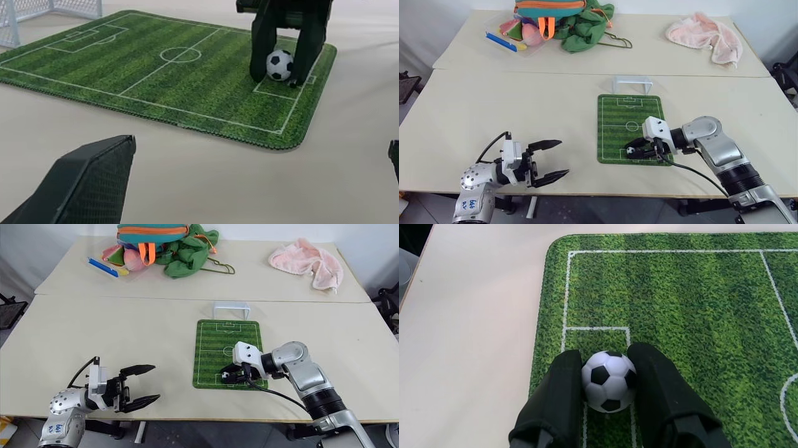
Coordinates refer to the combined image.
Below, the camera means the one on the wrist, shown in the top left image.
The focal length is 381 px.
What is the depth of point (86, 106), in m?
0.22
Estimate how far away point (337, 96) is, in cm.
25.6
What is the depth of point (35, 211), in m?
0.06
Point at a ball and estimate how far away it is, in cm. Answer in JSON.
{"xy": [280, 66], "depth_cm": 26.3}
